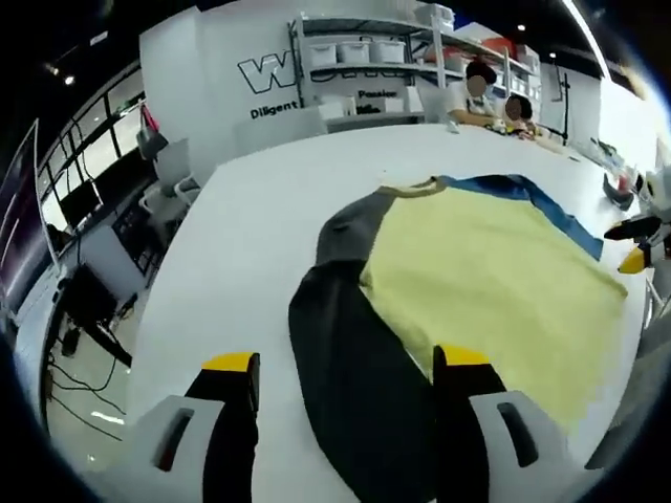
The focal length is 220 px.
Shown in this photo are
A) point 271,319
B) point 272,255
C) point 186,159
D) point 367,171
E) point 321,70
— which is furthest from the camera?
point 321,70

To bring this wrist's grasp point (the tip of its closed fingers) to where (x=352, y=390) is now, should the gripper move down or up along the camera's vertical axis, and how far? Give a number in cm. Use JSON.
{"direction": "down", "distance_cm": 5.3}

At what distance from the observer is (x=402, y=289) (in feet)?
0.69

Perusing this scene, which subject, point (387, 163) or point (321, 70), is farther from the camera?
point (321, 70)

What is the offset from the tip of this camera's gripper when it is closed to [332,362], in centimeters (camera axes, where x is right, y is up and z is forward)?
(-0.4, -3.8, 3.8)

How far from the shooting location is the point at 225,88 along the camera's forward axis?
1.67 metres

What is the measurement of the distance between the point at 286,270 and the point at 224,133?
2.43 metres

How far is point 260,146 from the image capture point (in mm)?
920

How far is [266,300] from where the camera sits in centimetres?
22.7

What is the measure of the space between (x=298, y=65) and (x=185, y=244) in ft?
8.11

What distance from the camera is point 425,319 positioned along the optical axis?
0.18 m

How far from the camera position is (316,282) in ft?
0.66

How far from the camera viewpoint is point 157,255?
1.54m

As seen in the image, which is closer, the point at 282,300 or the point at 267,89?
the point at 282,300

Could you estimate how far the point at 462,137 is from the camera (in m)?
0.73

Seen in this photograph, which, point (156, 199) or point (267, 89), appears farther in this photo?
point (267, 89)

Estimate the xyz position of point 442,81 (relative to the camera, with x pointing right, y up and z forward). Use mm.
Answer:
(1134, 1882, 1727)

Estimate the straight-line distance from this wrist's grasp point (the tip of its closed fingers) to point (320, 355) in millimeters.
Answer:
59

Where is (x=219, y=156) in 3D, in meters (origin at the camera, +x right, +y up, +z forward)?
(-1.332, 1.040, 2.029)

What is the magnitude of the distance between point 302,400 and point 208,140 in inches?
100.97

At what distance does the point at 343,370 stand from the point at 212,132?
2565 mm

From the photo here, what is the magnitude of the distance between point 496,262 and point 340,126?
7.637ft

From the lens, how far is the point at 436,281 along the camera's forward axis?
0.692 feet

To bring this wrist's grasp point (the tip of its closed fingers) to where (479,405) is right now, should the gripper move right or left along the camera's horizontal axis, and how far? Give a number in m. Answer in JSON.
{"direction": "right", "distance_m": 0.048}

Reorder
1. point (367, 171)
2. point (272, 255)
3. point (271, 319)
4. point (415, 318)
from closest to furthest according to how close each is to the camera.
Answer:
1. point (415, 318)
2. point (271, 319)
3. point (272, 255)
4. point (367, 171)

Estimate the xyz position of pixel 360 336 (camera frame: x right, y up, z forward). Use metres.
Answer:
(0.017, -0.073, 0.179)

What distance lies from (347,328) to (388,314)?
0.127ft
